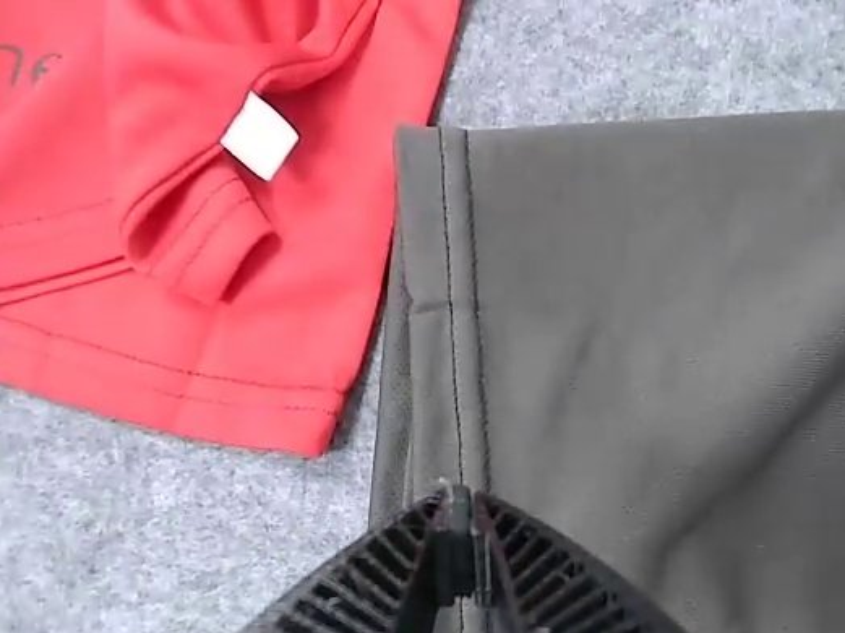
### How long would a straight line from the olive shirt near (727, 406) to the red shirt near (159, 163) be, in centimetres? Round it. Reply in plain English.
The distance from the olive shirt near (727, 406) to the red shirt near (159, 163) is 16 cm.

